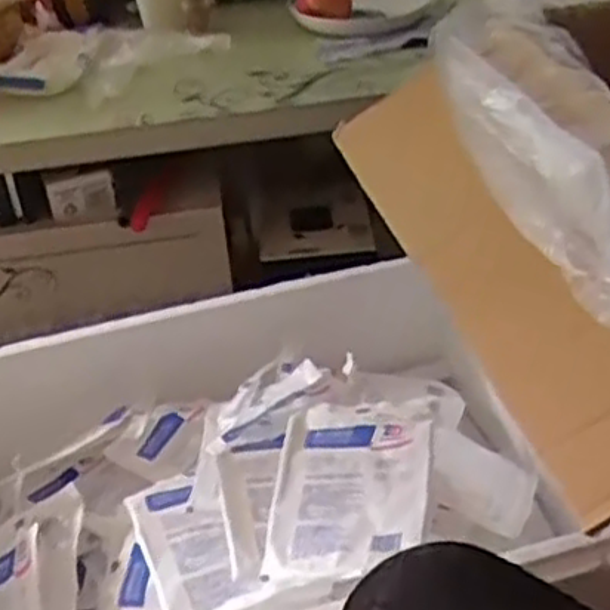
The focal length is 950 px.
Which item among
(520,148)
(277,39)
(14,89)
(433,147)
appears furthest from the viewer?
(277,39)

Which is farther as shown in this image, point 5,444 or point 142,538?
point 5,444

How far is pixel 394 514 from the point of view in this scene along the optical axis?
73.1 cm

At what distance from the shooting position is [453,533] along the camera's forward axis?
0.813 meters

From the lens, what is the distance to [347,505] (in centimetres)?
75.1

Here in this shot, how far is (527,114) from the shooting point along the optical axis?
0.702 meters

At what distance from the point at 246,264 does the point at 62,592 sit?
0.526m

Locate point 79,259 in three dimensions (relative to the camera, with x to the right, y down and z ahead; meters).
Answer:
(-0.280, -0.056, 1.173)

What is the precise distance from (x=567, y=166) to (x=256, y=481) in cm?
35.7

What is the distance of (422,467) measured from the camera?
756mm

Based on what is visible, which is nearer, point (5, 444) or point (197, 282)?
point (5, 444)

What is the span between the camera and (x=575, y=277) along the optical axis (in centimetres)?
58.6

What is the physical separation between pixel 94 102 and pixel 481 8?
452 millimetres

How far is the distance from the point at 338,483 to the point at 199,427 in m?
0.207

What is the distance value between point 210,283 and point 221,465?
1.409 ft

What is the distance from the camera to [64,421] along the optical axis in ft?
3.160

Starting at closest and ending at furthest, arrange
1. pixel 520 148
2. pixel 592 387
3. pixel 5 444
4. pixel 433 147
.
pixel 592 387, pixel 520 148, pixel 433 147, pixel 5 444

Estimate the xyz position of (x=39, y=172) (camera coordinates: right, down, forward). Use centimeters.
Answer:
(-31.3, -15.6, 111.3)

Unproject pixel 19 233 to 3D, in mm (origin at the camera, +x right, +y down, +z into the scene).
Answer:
(-347, -87, 1152)

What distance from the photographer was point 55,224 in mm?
1148

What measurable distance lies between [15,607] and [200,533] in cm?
18.5

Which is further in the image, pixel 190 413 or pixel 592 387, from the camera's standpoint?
pixel 190 413

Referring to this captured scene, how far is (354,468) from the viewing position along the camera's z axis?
0.774 metres
